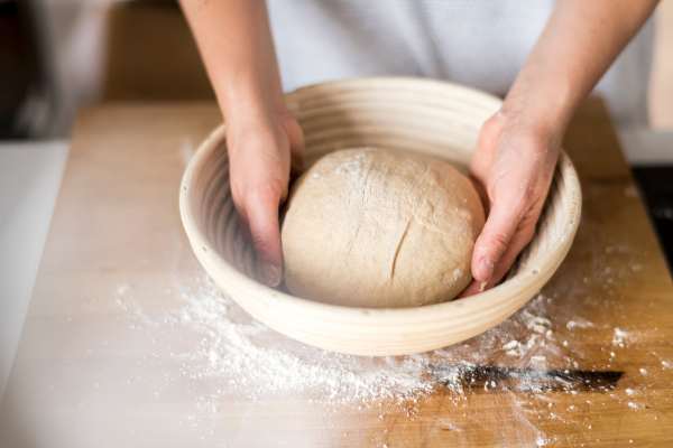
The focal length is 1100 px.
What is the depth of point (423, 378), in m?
0.81
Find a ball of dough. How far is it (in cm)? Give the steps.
Position in the image: (380, 229)
Edges: (282, 238), (481, 222)
Apparent size = sqrt((481 - 282)**2 + (238 - 222)**2) = 200 px
Actual size ~ 14.9 cm
Depth = focal length * actual size / apparent size = 1100 * 14.9 / 200 = 82.0 cm
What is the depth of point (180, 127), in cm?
106.1
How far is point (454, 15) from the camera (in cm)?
102.9
